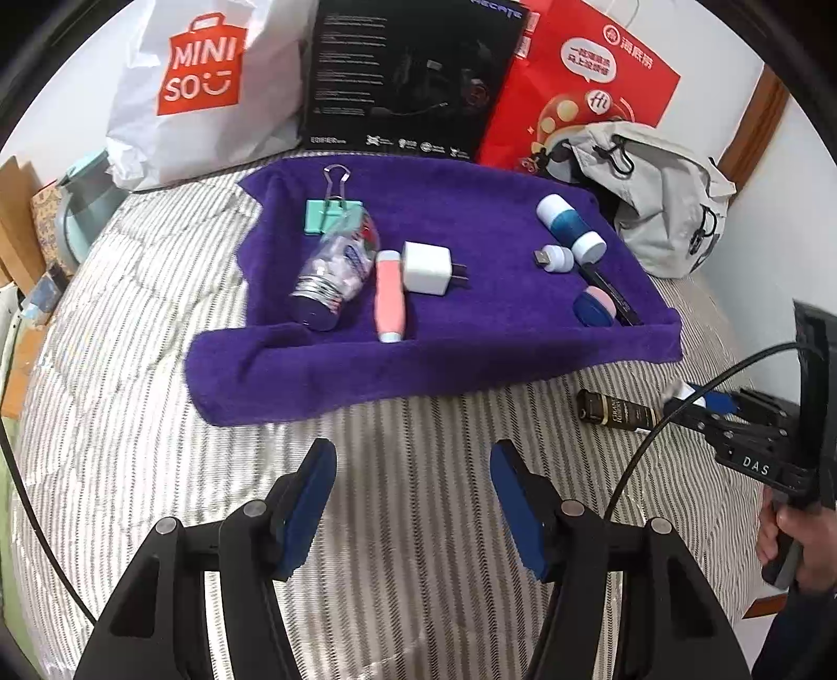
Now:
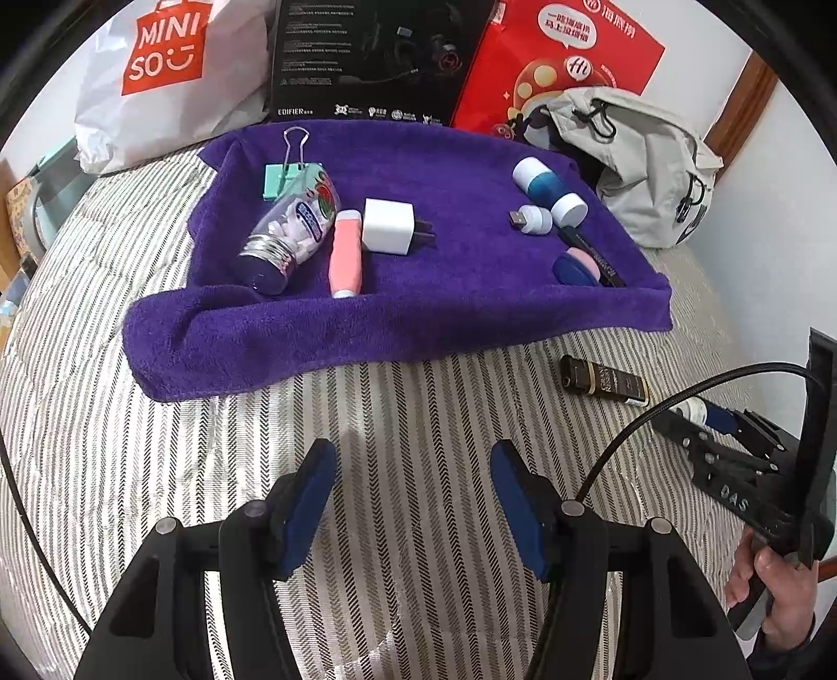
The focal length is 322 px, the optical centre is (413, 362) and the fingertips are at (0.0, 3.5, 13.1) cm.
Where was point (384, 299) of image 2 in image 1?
[426, 342]
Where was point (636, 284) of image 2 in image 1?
[649, 321]
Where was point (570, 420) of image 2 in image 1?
[584, 448]
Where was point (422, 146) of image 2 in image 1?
[453, 182]
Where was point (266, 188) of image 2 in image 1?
[308, 222]
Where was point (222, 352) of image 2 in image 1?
[281, 386]
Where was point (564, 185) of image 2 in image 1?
[584, 223]
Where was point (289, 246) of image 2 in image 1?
[337, 286]
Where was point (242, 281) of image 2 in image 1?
[294, 317]
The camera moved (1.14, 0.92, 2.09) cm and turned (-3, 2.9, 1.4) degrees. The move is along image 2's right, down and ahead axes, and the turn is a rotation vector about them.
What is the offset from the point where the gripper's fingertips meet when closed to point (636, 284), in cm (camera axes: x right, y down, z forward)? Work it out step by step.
In image 1: (649, 321)
Lens distortion: too large to triangulate
Depth by eye ~ 22.3 cm
Right of the camera ~ 19.2 cm
Down from the camera ~ -6.7 cm
From the fingertips = (right, down, depth) - fingertips = (19.2, -6.7, 22.3) - (0.0, 3.5, 13.1) = (19.2, -10.2, 9.2) cm
Is that point where the fingertips would close? no
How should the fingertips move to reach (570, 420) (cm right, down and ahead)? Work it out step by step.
In image 1: (584, 448)
Lens distortion: too large to triangulate
Depth by eye ~ 16.6 cm
Right of the camera ~ 9.0 cm
Down from the camera ~ 3.3 cm
From the fingertips = (right, down, depth) - fingertips = (9.0, 3.3, 16.6) - (0.0, 3.5, 13.1) = (9.0, -0.2, 3.5) cm
Is that point where the fingertips would close? no
